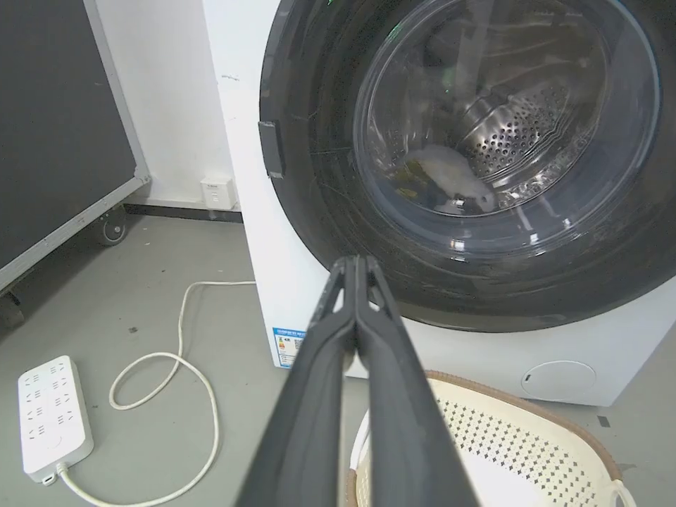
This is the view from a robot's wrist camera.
Question: Tell me the distance from the camera to the black wheeled case at [17, 141]. Use cm. A rough figure will do.
Answer: 75 centimeters

Question: Which object has the greater depth, the spot at [139, 234] or the steel drum at [518, 133]?
Answer: the spot at [139, 234]

Question: I want to know how far the spot at [197, 86] is from the camera. Use cm. A rough figure will do.
Answer: 95 centimeters

Question: Tell me if the spot at [203, 336] is nearer to the camera than 30 centimeters. True or false?
Answer: false

